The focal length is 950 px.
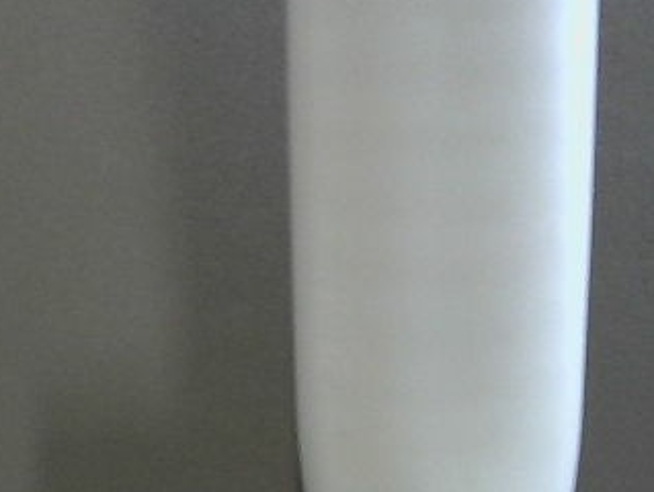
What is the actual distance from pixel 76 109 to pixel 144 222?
0.025 meters

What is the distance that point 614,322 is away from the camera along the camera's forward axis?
0.179 m

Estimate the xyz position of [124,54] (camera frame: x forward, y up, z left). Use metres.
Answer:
(0.188, 0.037, 0.039)

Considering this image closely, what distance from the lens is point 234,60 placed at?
7.32 inches

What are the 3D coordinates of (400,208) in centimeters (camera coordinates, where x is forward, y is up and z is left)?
(12.4, 0.5, -1.0)

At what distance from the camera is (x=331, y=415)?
126mm

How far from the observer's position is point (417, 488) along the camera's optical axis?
0.120 metres

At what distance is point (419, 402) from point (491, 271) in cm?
1.9

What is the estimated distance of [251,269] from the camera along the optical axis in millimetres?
185

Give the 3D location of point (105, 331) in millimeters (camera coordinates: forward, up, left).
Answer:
(187, -17, 43)

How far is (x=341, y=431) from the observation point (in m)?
0.125

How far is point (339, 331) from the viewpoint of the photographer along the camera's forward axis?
12.7 cm

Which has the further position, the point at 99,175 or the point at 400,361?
the point at 99,175

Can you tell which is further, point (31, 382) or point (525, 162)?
point (31, 382)

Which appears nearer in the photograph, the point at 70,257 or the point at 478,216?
the point at 478,216

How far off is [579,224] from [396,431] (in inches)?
1.49

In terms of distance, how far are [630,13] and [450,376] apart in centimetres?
9.4

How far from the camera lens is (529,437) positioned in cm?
12.2

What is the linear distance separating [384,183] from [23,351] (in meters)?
0.096

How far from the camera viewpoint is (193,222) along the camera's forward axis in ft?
0.610

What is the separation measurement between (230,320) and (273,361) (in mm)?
12
